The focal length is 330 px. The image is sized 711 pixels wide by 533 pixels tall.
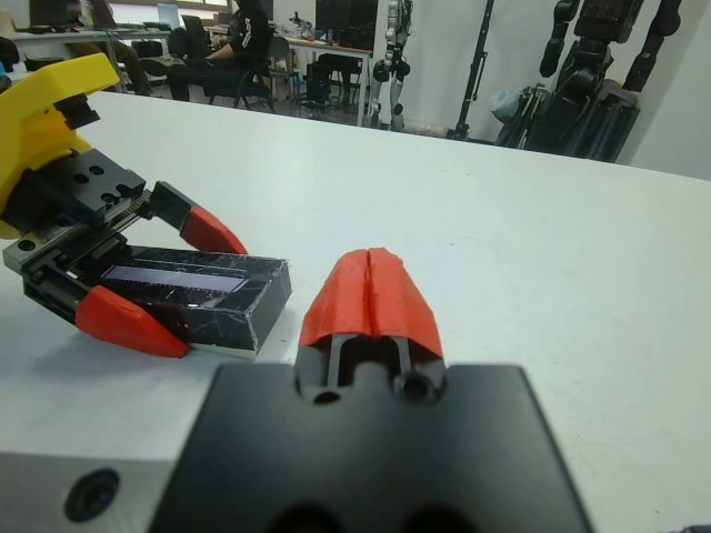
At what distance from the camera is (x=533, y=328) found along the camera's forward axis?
0.623 ft

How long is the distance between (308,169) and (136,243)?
17.1 cm

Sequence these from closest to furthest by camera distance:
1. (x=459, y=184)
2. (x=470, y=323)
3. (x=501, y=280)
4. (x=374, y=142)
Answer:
(x=470, y=323)
(x=501, y=280)
(x=459, y=184)
(x=374, y=142)

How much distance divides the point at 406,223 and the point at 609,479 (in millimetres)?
198

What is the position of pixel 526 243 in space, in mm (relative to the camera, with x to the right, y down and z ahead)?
(124, -34, 258)

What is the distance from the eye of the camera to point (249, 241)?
23.0 centimetres

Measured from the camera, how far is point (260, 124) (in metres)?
0.419

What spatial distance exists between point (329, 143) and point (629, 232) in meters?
0.314

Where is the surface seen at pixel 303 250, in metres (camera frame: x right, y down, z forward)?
(-0.043, -0.025, 0.227)

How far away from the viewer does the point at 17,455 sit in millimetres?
113

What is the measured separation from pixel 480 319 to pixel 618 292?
0.109 meters

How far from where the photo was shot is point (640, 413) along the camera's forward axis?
153 mm

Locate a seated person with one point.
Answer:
(239,46)

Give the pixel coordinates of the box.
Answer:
(266, 312)

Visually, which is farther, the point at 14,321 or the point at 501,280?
the point at 501,280

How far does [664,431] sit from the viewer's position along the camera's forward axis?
5.79 inches

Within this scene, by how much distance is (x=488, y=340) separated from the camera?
7.05 inches

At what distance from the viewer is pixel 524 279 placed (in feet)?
0.735

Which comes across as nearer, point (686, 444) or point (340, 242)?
point (686, 444)
